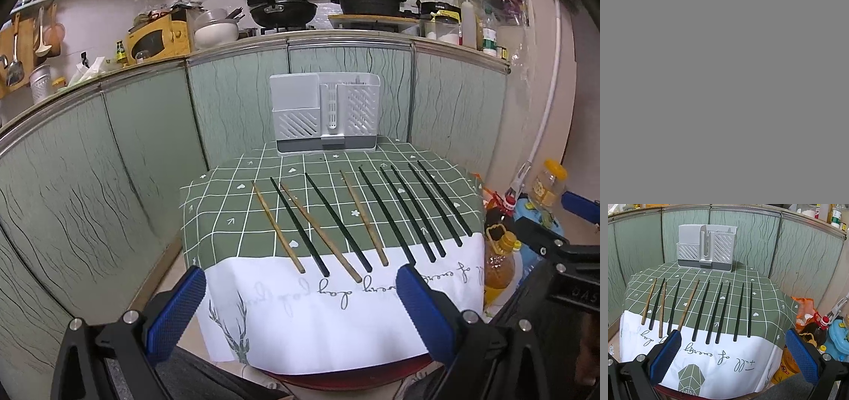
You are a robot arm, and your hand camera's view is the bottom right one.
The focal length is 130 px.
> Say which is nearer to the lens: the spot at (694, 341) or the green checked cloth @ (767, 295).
The spot at (694, 341)
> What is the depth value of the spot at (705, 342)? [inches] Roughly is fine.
10 inches
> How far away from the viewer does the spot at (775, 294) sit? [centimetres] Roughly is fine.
41 centimetres
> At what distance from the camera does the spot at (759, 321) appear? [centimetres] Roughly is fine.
32 centimetres
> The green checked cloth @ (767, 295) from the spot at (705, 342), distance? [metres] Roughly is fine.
0.25 metres
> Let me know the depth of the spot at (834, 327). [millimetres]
571 millimetres
